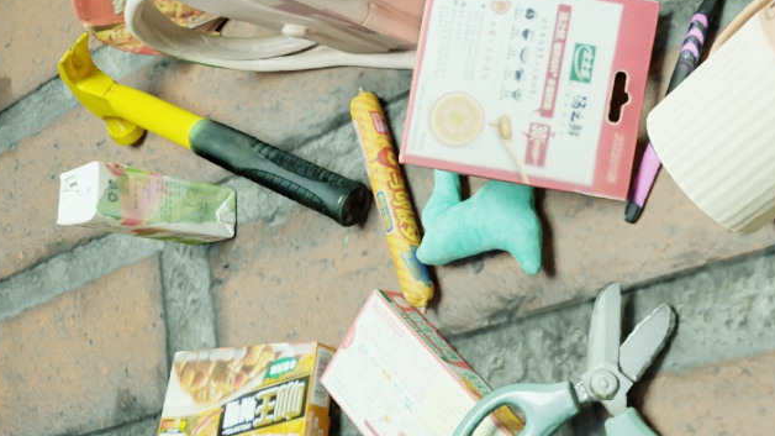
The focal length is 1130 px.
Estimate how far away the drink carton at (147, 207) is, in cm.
83.2
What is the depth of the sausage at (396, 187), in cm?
73.7
